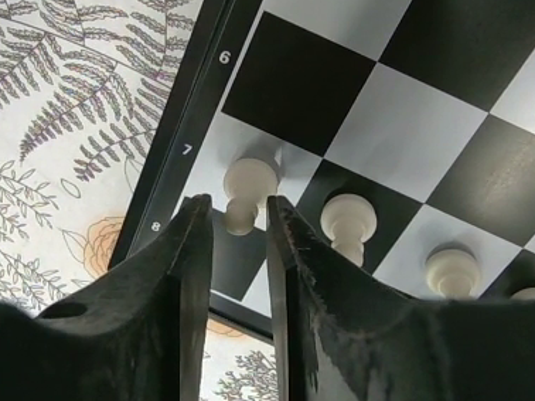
teleop check: sideways distance from claw to the small chequered black-bordered board at x=493, y=88?
0.064 m right

The small chequered black-bordered board at x=493, y=88 — how far ahead of the fingertips along the approach axis?
~0.017 m

